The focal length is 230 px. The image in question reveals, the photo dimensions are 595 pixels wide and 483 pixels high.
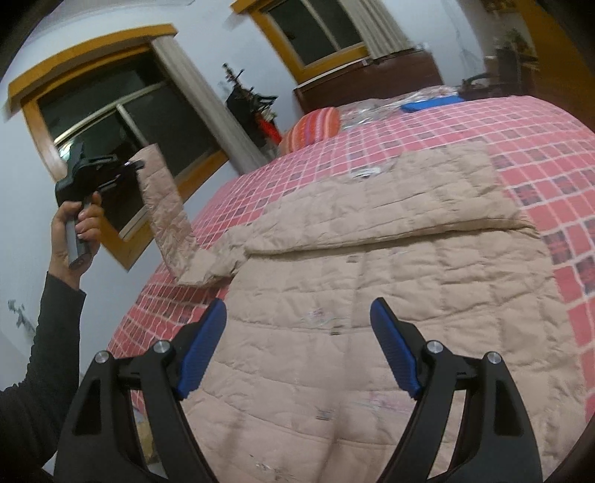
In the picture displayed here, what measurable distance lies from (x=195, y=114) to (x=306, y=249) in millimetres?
2331

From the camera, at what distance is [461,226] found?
0.219 m

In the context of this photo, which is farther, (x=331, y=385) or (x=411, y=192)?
(x=411, y=192)

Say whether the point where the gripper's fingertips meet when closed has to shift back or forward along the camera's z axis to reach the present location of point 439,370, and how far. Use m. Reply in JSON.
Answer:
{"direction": "back", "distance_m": 0.070}

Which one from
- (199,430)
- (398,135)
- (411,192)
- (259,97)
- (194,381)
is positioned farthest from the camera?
(259,97)

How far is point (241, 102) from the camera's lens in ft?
7.130

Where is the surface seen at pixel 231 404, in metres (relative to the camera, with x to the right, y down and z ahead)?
(-0.083, 0.191, 0.221)

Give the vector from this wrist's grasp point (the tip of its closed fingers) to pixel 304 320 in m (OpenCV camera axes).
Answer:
(0.005, 0.052, 0.138)

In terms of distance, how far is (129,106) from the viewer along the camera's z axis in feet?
4.377

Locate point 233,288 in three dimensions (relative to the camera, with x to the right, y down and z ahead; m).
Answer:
(-0.119, 0.074, 0.393)

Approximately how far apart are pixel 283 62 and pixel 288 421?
11.090ft

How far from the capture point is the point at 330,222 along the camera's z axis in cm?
35.2

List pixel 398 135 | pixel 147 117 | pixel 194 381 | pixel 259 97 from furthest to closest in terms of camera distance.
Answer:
1. pixel 259 97
2. pixel 147 117
3. pixel 398 135
4. pixel 194 381

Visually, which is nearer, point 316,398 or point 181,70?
point 316,398

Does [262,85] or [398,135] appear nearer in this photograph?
[398,135]

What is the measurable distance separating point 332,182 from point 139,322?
2.275 feet

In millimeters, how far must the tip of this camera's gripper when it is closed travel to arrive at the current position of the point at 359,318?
125

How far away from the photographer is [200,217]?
1.016 metres

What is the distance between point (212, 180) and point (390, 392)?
2.172 metres

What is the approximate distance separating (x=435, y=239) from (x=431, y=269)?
0.147 ft

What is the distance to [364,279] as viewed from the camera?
0.869 ft

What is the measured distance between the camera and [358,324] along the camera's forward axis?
226mm

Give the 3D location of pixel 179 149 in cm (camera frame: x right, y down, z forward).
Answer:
(-111.1, -90.8, 176.8)

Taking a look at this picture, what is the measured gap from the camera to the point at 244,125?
2.247 metres

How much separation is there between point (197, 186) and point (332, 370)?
2021 millimetres

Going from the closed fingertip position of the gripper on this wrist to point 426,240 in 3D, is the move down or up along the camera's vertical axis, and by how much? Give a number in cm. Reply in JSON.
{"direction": "up", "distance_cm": 4.4}

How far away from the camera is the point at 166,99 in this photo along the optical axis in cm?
162.1
